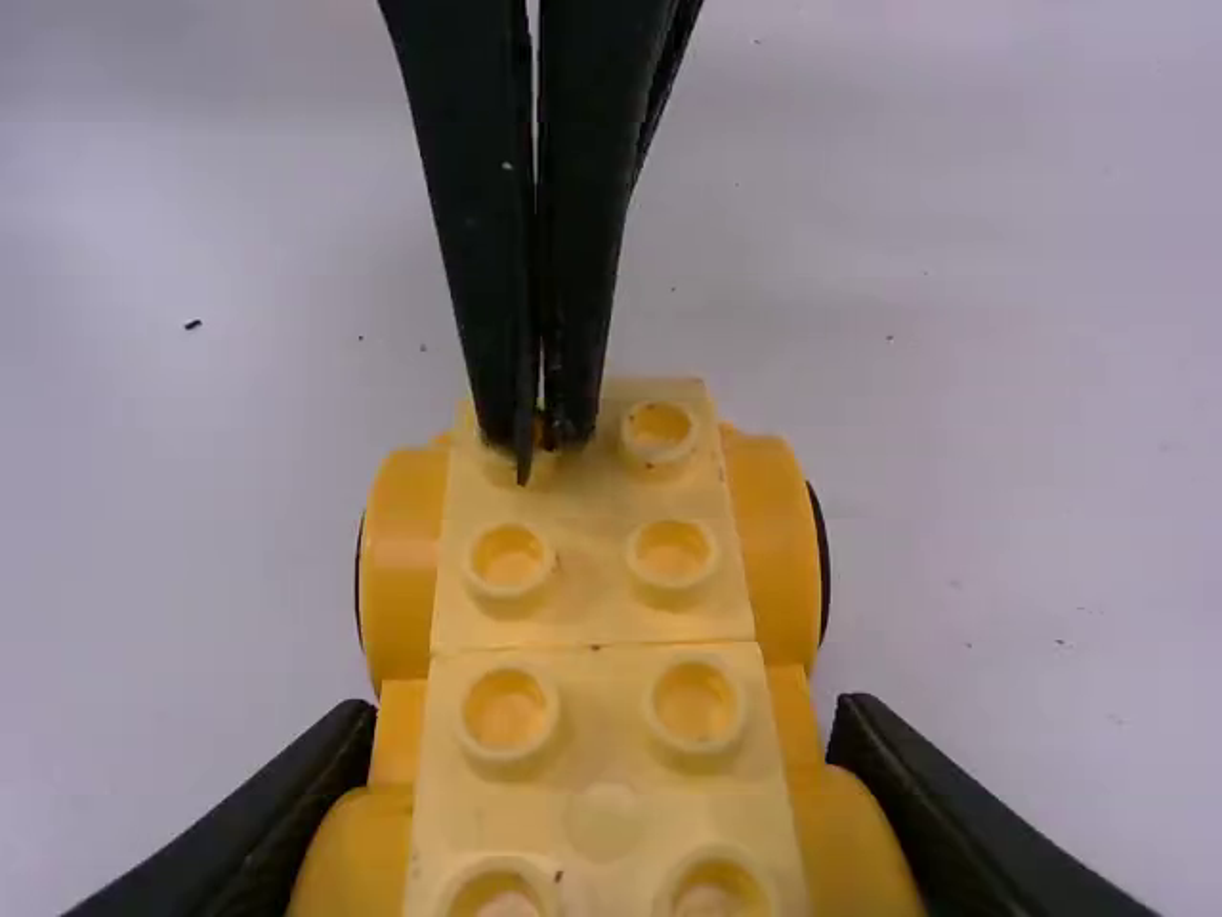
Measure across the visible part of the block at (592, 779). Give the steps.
Actual size ~ 3.2 cm
Endpoints: (419, 779), (783, 779)
Apparent size = 783 - 419 = 364 px
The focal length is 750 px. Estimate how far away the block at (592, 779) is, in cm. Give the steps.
Distance = focal length * actual size / apparent size = 750 * 3.2 / 364 = 6.6 cm
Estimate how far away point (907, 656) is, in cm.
11.4
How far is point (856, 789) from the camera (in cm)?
7.0
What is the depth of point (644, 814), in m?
0.063
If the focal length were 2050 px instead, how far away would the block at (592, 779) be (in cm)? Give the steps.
Distance = focal length * actual size / apparent size = 2050 * 3.2 / 364 = 18.0 cm
